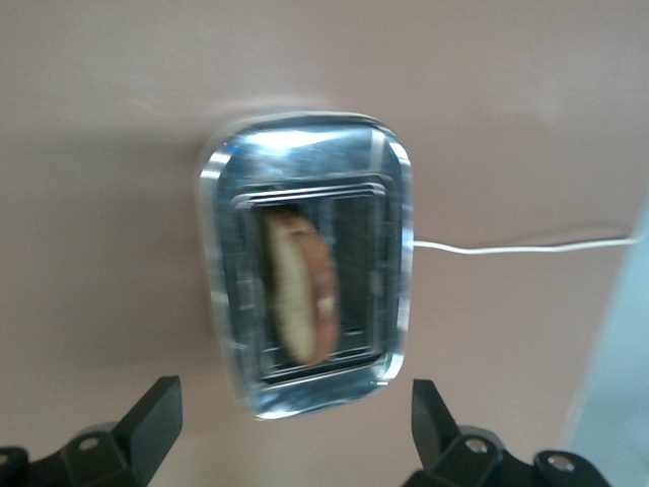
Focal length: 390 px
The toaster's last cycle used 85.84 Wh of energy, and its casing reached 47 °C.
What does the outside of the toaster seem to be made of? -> Shiny metal
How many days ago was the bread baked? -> I can't tell from the photo when the bread was baked.
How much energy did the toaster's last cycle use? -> The toaster's last cycle used 85.84 Wh.
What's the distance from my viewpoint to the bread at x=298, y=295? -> Depth: 266 mm.
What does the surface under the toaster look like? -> Plain, smooth and beige-brown
